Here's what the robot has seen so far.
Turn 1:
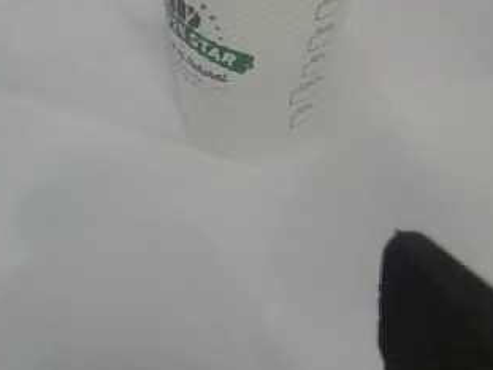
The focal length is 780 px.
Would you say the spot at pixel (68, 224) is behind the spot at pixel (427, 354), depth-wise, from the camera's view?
Yep
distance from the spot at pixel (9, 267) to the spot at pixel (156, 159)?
My estimate is 87 millimetres.
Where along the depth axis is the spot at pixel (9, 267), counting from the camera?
Maybe 299 millimetres.
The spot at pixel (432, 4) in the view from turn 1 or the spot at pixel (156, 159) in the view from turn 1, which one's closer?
That's the spot at pixel (156, 159) in the view from turn 1.
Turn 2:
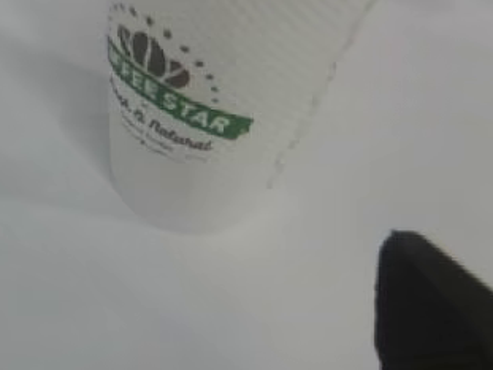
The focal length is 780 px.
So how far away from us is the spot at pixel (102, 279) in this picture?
Maybe 256 millimetres.
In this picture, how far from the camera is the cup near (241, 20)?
That's 186 millimetres.
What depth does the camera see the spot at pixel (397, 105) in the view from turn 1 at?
The camera is 394 millimetres from the spot at pixel (397, 105) in the view from turn 1.
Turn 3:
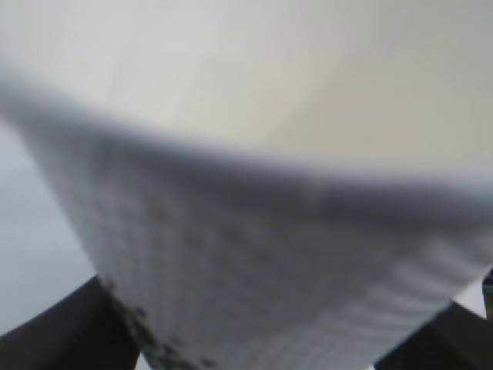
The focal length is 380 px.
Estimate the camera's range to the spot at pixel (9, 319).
I'd say 239 millimetres.
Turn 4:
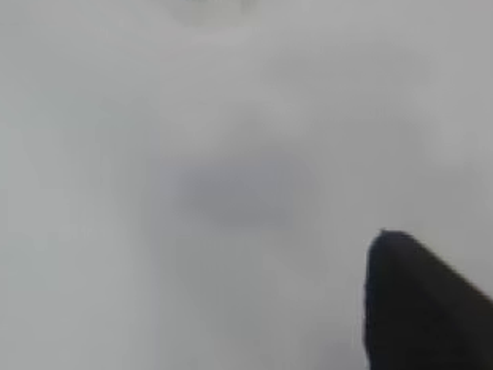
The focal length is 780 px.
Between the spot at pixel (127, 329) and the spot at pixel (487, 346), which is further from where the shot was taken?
Probably the spot at pixel (127, 329).
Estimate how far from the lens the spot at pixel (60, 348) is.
367 millimetres.
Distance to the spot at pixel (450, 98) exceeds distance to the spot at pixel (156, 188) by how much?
67 millimetres farther.
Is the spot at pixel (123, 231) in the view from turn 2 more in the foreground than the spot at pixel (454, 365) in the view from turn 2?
Nope
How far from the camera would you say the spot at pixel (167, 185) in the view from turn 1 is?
Roughly 343 millimetres from the viewpoint.
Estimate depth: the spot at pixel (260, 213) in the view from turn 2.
Roughly 293 millimetres from the viewpoint.
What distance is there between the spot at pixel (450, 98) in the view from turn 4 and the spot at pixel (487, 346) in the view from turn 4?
421 millimetres or so.
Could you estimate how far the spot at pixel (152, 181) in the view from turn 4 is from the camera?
Somewhere near 425 millimetres.
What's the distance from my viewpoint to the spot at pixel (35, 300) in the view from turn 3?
It's about 254 millimetres away.
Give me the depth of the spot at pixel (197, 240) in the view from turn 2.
Approximately 277 millimetres.
